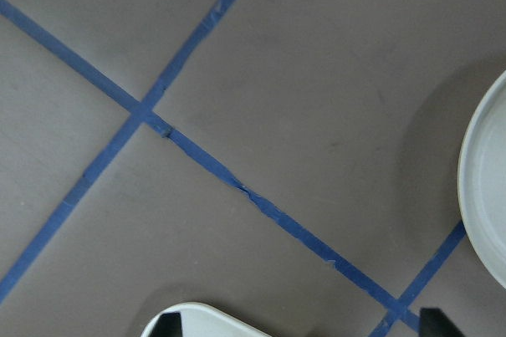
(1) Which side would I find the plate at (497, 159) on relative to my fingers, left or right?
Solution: For the plate at (497, 159), it's right.
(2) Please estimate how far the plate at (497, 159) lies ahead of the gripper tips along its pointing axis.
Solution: 4.5 in.
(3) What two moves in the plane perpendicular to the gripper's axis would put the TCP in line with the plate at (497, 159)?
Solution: Shift 5.7 in to the right and 2.3 in up.
